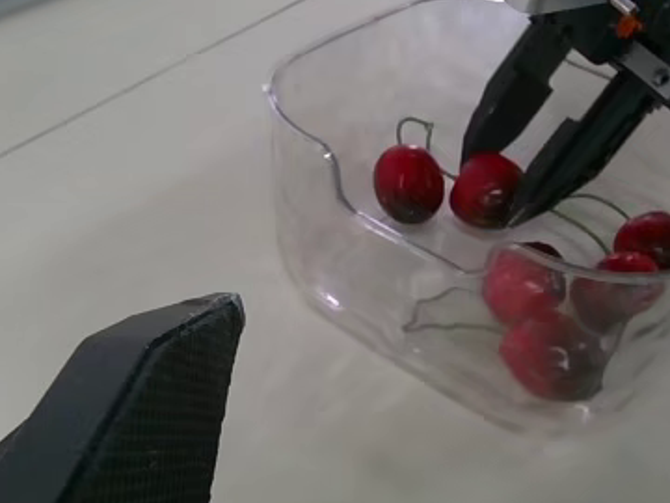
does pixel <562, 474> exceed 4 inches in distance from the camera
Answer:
Yes
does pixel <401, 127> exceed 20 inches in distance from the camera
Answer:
No
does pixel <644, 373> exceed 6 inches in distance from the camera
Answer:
Yes
